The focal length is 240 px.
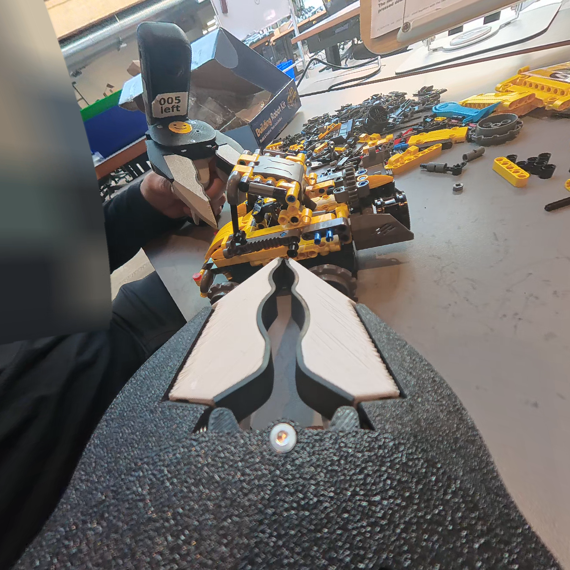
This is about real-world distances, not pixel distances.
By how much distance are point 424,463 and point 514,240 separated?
185 millimetres

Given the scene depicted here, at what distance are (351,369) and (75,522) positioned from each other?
2.61 inches

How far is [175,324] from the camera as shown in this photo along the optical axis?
431 millimetres

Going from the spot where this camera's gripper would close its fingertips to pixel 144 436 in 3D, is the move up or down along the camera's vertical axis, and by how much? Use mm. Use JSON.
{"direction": "down", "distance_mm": 49}

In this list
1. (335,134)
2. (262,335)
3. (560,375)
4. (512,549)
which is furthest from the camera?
(335,134)

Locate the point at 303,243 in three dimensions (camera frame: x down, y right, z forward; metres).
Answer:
(-0.031, 0.014, 0.178)

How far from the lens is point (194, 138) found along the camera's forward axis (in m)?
0.274

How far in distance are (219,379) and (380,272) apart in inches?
6.12

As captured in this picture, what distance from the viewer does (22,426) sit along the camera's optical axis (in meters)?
0.206

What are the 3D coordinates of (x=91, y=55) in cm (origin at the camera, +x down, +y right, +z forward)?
(-456.5, -383.4, 474.8)

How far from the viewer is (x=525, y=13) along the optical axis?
42.9 centimetres

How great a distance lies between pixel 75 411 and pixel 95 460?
26.4cm

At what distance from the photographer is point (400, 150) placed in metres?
0.286

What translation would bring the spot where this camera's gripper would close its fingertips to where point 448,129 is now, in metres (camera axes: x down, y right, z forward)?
(-0.162, 0.185, 0.118)

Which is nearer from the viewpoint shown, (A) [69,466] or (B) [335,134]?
(A) [69,466]

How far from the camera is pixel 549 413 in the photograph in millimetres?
104

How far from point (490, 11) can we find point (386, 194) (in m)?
0.436

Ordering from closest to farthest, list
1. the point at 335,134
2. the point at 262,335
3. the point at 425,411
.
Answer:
the point at 425,411
the point at 262,335
the point at 335,134

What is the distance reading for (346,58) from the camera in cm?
342.0

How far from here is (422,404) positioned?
62 mm

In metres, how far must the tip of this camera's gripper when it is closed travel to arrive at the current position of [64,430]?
0.265

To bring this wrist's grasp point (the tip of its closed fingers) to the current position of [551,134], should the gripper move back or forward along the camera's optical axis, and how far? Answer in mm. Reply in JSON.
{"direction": "forward", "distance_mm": 62}

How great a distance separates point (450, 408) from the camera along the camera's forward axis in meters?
0.061

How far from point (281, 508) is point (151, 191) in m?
0.373

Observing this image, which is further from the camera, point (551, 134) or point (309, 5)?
point (309, 5)

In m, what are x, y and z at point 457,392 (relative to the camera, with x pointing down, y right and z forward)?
(0.054, 0.087, 0.121)

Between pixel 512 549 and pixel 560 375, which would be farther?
pixel 560 375
